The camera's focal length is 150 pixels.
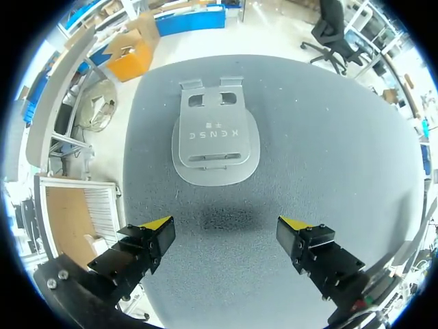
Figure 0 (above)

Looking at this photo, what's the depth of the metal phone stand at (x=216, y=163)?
115 millimetres
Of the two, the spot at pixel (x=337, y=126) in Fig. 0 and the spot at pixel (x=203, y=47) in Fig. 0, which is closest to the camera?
the spot at pixel (x=337, y=126) in Fig. 0
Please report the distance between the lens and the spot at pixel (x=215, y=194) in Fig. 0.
134 millimetres
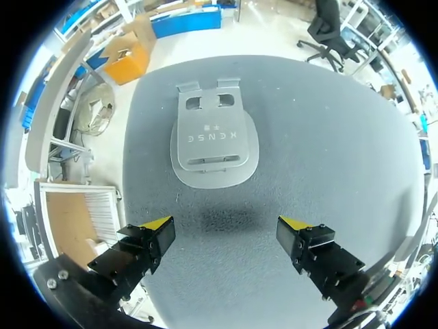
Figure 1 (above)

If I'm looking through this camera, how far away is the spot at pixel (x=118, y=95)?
982 millimetres
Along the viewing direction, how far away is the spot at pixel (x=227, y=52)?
1025 millimetres
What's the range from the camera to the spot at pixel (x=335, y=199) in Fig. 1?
133 millimetres
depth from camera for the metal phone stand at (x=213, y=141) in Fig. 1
116 millimetres
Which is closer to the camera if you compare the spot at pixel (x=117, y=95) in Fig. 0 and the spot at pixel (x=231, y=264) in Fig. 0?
the spot at pixel (x=231, y=264) in Fig. 0
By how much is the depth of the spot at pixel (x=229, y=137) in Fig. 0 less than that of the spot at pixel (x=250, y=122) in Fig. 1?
25 millimetres
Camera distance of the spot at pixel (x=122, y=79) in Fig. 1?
926 millimetres
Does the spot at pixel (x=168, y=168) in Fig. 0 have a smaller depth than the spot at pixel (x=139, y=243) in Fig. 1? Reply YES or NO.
NO
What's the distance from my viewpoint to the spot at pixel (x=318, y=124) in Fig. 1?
144 millimetres
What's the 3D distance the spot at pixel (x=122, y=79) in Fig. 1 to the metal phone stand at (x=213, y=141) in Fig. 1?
1548 millimetres
